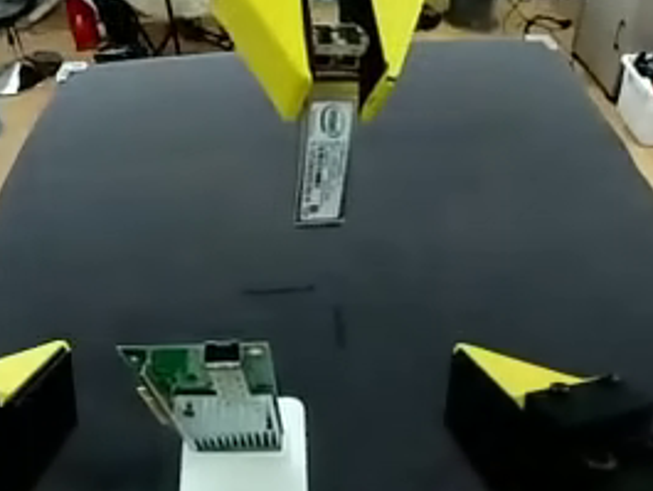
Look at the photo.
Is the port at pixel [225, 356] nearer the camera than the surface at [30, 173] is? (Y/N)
Y.

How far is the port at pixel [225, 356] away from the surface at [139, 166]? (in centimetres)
Estimated: 35.6 centimetres.

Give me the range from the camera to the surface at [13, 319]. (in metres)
I'd estimate 0.379 metres.

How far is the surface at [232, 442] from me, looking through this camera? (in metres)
I'd say 0.287 metres.

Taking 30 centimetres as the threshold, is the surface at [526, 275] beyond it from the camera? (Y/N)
Y.

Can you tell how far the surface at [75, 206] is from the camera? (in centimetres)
46.4 centimetres, roughly.

